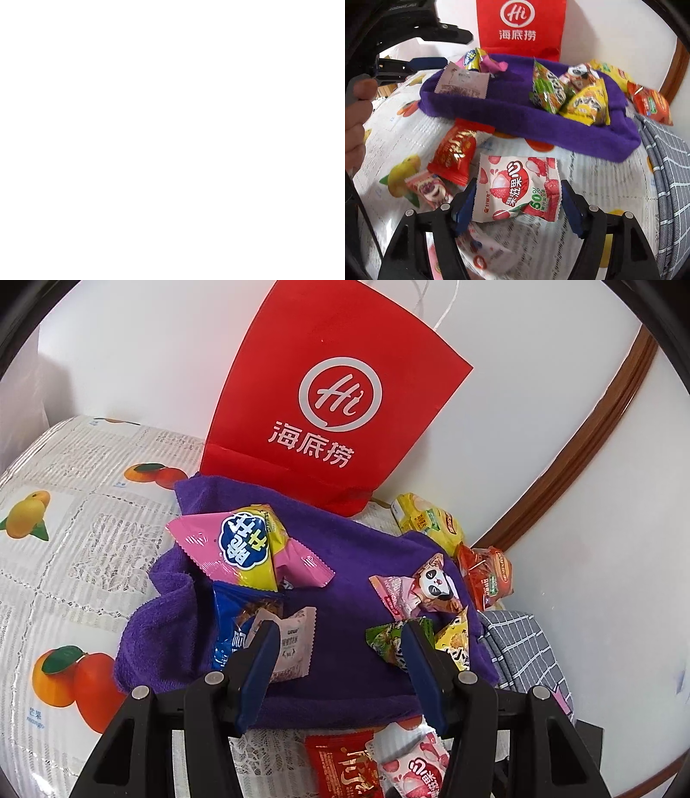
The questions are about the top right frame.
Input: Which is at less depth: point (543, 58) or the purple towel at (539, 120)?
Options: the purple towel at (539, 120) | point (543, 58)
Output: the purple towel at (539, 120)
Input: Compute the norm of the vector from the red sweet at (454, 155) to point (557, 205).
Options: 105 mm | 68 mm
Output: 105 mm
Input: Is the fruit-print tablecloth at (603, 172) at a shallower depth than point (483, 66)?
Options: Yes | No
Output: Yes
Input: What depth would a depth sensor at the camera report for the red sweet at (454, 155)?
Options: 116 mm | 53 mm
Output: 116 mm
Input: Compare the depth of point (563, 257) and point (565, 69). Which is farther?
Options: point (565, 69) | point (563, 257)
Output: point (565, 69)
Input: In three-dimensional space, how far apart are the purple towel at (539, 120) and the fruit-print tablecloth at (603, 172)?
Options: 53 mm | 96 mm
Output: 96 mm
Input: What's the distance to point (516, 42) from the camera position?
Options: 61 mm | 262 mm | 543 mm | 126 mm
Output: 262 mm
